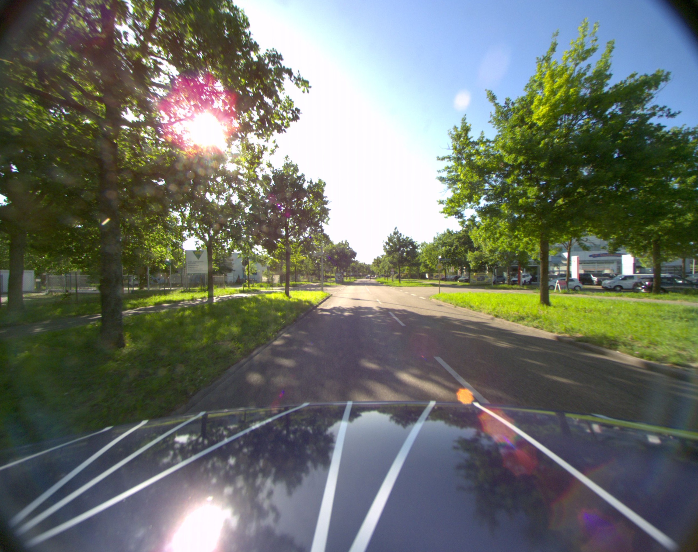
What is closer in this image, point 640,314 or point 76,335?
point 76,335

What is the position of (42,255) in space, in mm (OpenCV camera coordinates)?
(-17537, -1290, 13959)

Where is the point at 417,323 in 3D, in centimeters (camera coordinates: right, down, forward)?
(233, 157, 855)

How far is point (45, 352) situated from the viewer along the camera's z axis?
4.97 metres

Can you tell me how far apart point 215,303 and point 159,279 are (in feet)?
26.4

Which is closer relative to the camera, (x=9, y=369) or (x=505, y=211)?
(x=9, y=369)

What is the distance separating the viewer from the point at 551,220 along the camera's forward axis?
770 cm

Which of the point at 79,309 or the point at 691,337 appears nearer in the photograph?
the point at 691,337

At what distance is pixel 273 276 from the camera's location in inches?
1767

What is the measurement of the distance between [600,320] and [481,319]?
3467 mm

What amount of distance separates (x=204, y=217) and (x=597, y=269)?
56.6 meters

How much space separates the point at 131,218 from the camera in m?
14.3

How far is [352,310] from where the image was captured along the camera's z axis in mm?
11875

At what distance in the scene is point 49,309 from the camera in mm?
11116

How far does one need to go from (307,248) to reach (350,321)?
26.4 feet

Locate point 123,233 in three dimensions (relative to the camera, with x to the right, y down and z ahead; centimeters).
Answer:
(-1506, -301, 1627)

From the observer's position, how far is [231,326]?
7780 mm

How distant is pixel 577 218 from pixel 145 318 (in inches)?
576

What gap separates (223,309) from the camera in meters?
11.6

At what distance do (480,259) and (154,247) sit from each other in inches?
1400

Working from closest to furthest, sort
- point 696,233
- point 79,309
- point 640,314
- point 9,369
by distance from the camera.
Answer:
point 9,369
point 640,314
point 79,309
point 696,233

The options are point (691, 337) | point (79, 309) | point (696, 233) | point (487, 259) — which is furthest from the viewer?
point (487, 259)

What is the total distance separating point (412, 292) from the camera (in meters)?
25.6
